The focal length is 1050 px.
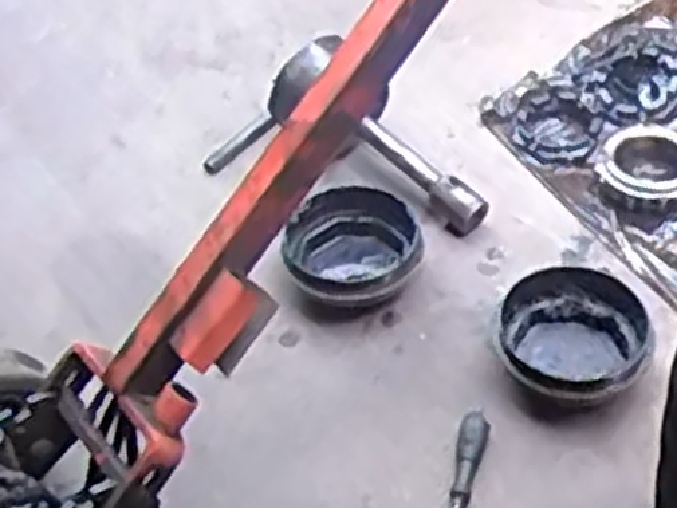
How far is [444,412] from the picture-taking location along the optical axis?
3.614 feet

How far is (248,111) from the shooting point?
145.8 cm

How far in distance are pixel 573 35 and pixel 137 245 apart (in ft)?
2.32

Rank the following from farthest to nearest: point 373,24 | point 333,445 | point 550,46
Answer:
point 550,46, point 333,445, point 373,24

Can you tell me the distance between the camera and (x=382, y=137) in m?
1.30

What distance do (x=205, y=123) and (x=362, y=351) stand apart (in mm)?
455

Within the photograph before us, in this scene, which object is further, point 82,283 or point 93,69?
point 93,69

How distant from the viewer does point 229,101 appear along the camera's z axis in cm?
149.3

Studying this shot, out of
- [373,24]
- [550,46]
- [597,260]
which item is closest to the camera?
[373,24]

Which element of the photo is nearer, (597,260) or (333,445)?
(333,445)

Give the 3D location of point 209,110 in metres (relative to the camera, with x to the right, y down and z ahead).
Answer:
(-0.182, -0.204, 1.490)

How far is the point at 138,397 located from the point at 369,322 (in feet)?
1.21

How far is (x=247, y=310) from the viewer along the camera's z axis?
35.51 inches

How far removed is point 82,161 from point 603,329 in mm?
734

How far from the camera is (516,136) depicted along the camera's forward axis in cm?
139.3

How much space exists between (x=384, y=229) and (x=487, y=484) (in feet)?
1.19

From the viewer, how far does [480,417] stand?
3.565 ft

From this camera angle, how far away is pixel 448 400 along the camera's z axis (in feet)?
3.64

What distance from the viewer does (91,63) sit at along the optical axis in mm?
1600

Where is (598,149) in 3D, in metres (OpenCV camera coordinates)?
(0.333, -0.134, 1.327)

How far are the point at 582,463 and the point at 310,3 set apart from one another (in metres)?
0.93

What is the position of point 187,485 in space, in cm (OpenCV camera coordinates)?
(-15.1, 23.1, 108.0)

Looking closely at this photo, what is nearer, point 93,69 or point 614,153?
point 614,153
